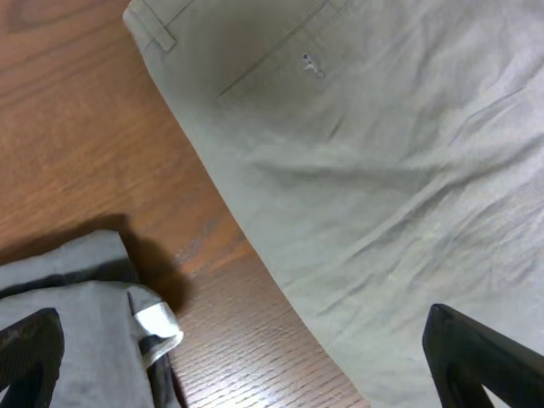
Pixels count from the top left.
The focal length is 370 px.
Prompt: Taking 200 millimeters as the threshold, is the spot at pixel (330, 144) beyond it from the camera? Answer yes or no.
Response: yes

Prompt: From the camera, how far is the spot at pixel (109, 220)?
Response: 276 millimeters, roughly.

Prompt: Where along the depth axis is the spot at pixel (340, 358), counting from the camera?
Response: The depth is 265 millimeters.

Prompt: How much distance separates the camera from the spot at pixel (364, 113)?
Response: It's about 261 millimeters away.

